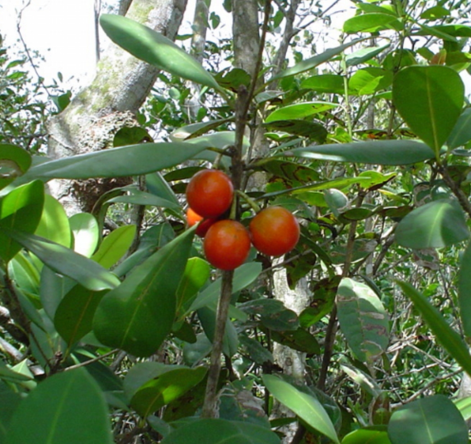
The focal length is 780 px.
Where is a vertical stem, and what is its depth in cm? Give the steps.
Location: (218, 346)
Endpoints: (208, 417), (228, 271)
Size in the image = sqrt((228 - 208)**2 + (417 - 271)**2) = 147 px
Actual size ~ 7.0 cm
Depth = focal length * actual size / size in the image = 780 * 7.0 / 147 = 37.1 cm
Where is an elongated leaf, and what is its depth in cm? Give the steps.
Location: (117, 162)
Endpoints: (18, 180), (206, 146)
Size in the image = sqrt((206 - 18)**2 + (180 - 146)**2) = 191 px
Actual size ~ 8.5 cm
Depth = focal length * actual size / size in the image = 780 * 8.5 / 191 = 34.7 cm
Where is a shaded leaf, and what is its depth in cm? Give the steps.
Location: (367, 152)
Endpoints: (279, 154), (432, 152)
Size in the image = sqrt((432 - 279)**2 + (154 - 152)**2) = 153 px
Actual size ~ 7.6 cm
Depth = focal length * actual size / size in the image = 780 * 7.6 / 153 = 38.7 cm
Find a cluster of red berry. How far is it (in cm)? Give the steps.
Location: (231, 231)
Endpoints: (186, 196), (287, 252)
Size in the image = sqrt((287 - 186)**2 + (252 - 196)**2) = 115 px
Actual size ~ 5.5 cm
Depth = focal length * actual size / size in the image = 780 * 5.5 / 115 = 37.3 cm
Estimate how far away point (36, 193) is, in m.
0.37
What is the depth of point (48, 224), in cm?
44.2
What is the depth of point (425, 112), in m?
0.41
